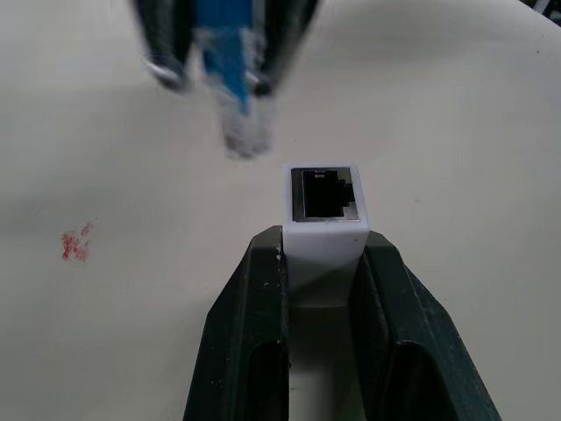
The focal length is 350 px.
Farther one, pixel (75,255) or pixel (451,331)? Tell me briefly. Of the two, pixel (75,255) and pixel (451,331), the farther is pixel (75,255).
